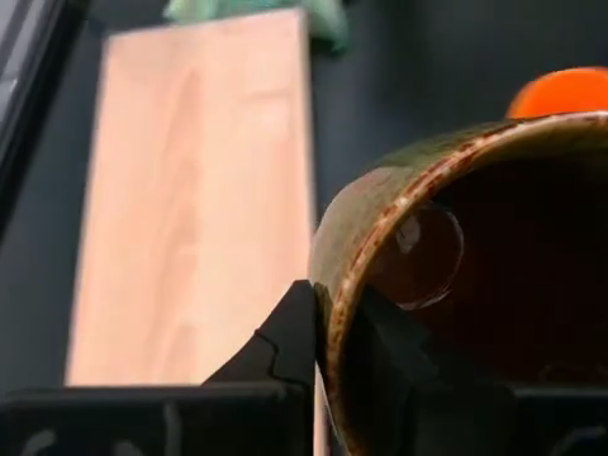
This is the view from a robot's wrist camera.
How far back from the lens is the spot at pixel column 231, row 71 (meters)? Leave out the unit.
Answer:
0.36
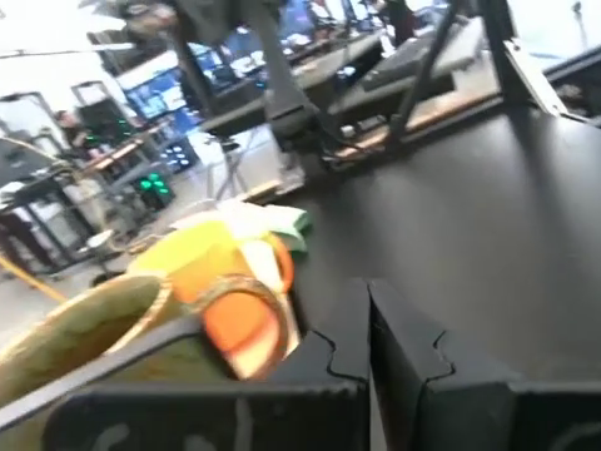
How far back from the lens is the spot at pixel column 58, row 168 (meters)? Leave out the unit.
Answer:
4.07
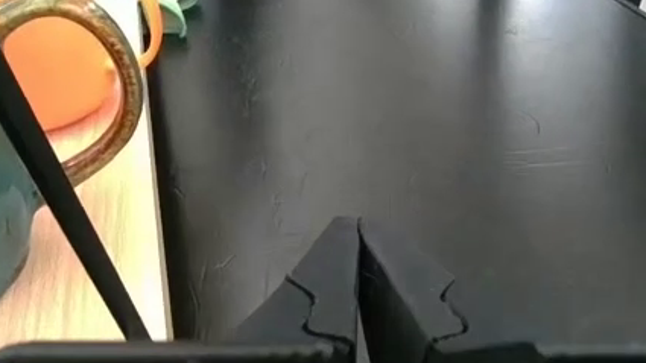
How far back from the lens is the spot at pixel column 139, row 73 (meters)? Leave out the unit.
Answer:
0.18
